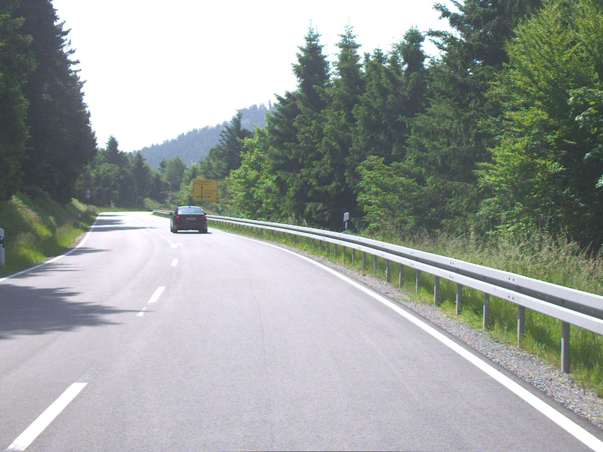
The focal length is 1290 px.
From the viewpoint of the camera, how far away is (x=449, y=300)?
19.8 m

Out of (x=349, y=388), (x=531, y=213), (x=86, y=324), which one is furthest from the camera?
(x=531, y=213)

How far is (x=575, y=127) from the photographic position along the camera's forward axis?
32759 millimetres

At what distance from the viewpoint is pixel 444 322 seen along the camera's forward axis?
16866 mm

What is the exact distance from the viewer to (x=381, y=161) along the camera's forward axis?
66200 mm

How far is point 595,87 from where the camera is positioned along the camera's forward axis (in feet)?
101

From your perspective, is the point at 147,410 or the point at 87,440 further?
the point at 147,410

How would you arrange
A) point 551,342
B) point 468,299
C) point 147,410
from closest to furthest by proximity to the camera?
point 147,410, point 551,342, point 468,299

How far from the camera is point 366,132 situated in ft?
237

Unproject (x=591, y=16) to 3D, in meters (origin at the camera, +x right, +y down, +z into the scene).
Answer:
(7.43, -5.35, 32.95)

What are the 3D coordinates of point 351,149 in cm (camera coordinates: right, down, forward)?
(291, -446, 7556)

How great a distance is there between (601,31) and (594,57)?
85cm

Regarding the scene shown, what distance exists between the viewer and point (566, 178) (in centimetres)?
3193

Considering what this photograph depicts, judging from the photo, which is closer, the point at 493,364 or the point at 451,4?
the point at 493,364

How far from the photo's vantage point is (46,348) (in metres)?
13.7

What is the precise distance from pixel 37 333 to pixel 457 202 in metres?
34.5

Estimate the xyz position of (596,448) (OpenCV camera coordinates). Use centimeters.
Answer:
(185, 139, 808)

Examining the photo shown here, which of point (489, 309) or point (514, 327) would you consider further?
point (489, 309)

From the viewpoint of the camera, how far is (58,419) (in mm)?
9212

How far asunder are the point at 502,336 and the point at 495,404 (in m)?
5.14

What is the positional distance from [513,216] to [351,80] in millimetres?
46494

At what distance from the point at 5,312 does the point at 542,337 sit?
865 cm

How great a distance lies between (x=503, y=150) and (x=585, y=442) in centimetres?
3105
